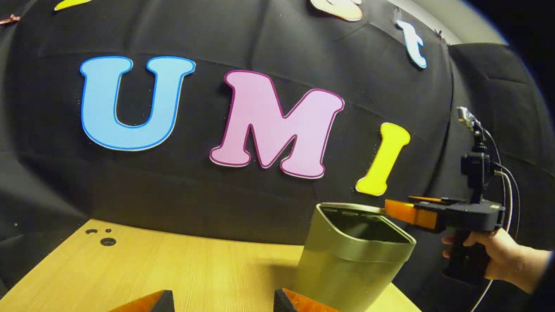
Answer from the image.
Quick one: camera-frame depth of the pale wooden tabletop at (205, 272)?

Approximately 50.7cm

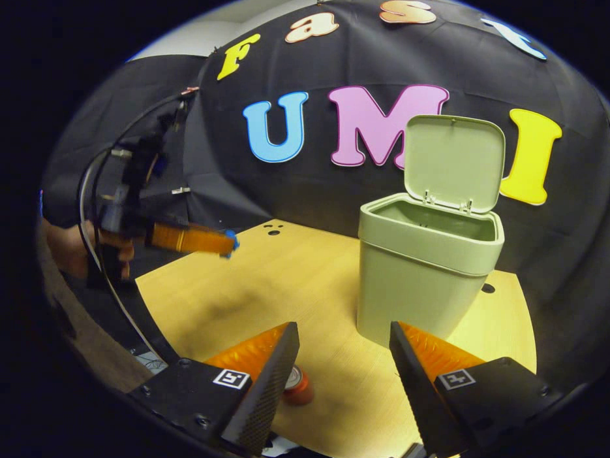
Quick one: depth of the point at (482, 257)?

Approximately 14.6cm

